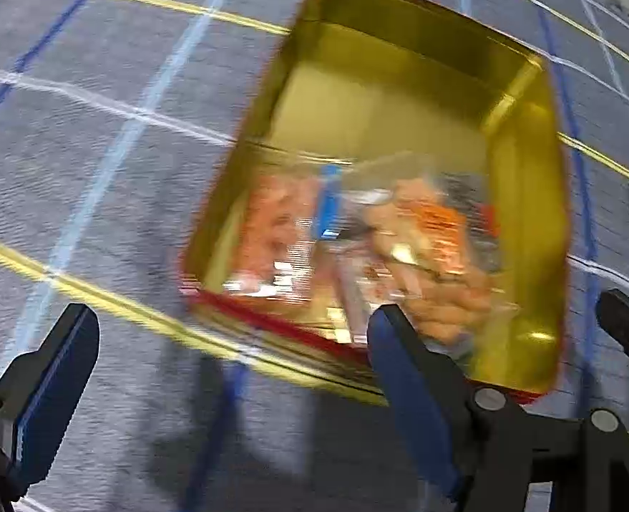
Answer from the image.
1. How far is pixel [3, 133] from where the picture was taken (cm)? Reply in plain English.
Looking through the camera, pixel [3, 133] is about 20.9 centimeters away.
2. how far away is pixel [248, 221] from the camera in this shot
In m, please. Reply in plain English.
The distance from the camera to pixel [248, 221] is 0.205 meters.
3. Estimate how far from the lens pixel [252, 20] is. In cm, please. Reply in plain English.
The camera sees pixel [252, 20] at a depth of 28.5 centimeters.
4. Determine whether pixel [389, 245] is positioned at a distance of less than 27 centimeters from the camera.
yes
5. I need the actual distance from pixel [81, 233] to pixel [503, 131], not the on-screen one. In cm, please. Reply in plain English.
The distance separating pixel [81, 233] and pixel [503, 131] is roughly 28.5 centimeters.
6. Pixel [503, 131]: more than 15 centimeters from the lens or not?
yes
